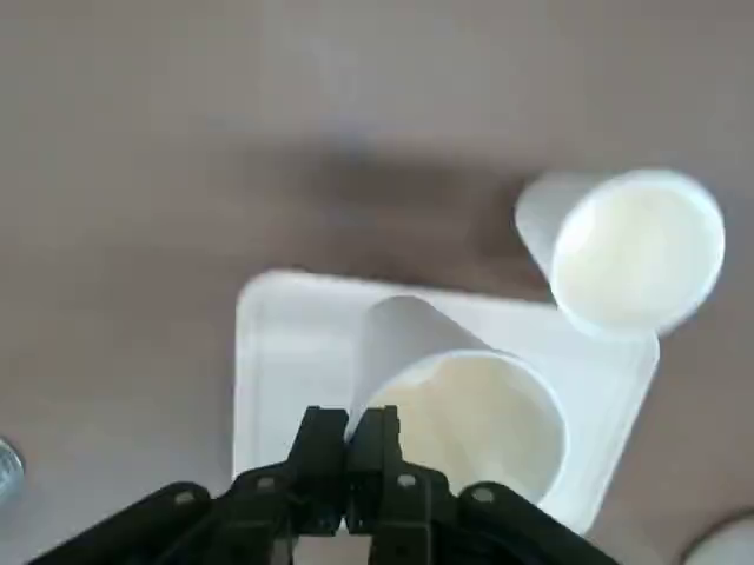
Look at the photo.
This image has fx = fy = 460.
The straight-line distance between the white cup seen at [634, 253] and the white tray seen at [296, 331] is 8.8 inches.
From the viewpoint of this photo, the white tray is 12.9 inches away.
